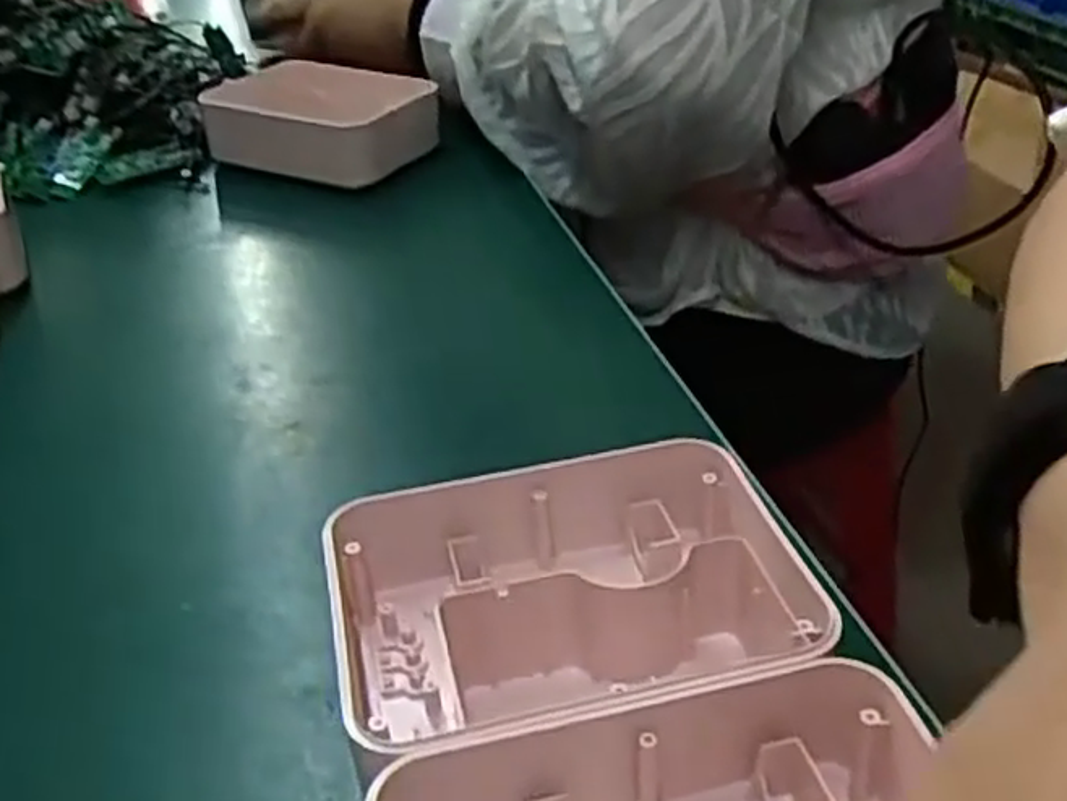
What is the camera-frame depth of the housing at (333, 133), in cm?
67.4
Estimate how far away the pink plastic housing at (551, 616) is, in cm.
30.3
